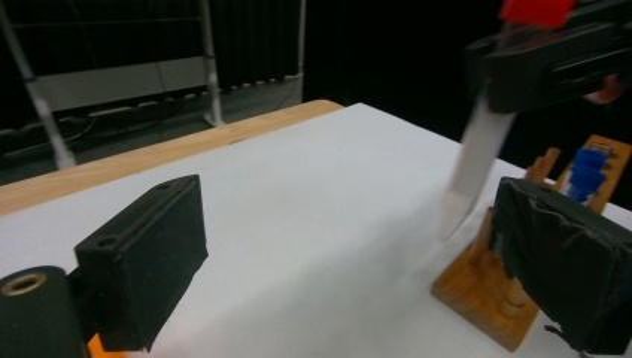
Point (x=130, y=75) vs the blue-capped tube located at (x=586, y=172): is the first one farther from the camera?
yep
